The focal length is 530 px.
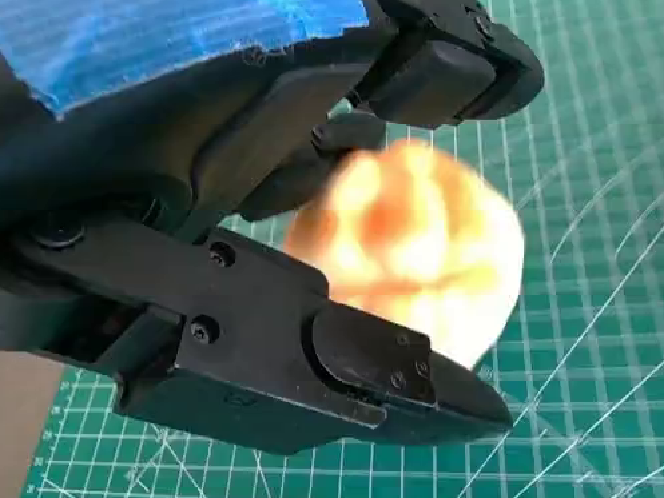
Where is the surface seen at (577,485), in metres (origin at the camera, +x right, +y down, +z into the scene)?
(0.066, 0.063, 0.137)

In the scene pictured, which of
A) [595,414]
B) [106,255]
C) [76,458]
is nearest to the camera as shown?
[106,255]

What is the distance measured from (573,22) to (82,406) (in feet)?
0.87

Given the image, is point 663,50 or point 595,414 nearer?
point 595,414

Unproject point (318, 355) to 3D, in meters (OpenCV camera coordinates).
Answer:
(-0.002, 0.016, 0.078)

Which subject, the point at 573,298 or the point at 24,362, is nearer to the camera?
the point at 573,298

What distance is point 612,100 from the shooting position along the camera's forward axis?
0.20 m

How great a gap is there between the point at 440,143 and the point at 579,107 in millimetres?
55

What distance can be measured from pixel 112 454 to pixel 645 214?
20.5cm

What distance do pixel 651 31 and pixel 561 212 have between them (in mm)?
96

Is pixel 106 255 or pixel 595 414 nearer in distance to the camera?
pixel 106 255

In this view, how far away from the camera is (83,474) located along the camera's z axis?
193 mm

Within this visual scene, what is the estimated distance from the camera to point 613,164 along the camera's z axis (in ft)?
0.60

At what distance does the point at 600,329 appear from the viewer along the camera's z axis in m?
0.16

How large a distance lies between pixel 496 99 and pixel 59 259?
0.10 m

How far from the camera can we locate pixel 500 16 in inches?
9.65

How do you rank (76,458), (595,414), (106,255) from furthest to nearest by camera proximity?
1. (76,458)
2. (595,414)
3. (106,255)

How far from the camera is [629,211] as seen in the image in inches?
6.78

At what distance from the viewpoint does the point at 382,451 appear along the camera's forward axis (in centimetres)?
15.9

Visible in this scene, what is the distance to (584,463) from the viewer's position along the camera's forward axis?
0.455ft

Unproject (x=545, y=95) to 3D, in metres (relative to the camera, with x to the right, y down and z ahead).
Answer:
(0.087, -0.063, 0.211)

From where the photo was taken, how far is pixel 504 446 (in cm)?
14.8

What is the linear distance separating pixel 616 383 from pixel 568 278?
3.6 cm
